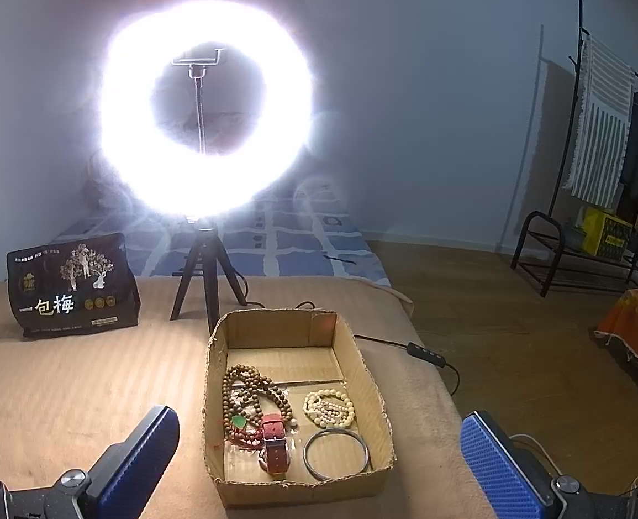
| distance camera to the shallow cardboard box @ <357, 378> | 39cm |
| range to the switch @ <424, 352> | 51cm |
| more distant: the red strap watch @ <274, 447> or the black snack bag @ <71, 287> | the black snack bag |
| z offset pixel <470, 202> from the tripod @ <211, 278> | 139cm |
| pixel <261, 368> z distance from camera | 43cm |
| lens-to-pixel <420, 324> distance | 119cm |
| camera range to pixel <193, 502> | 25cm |
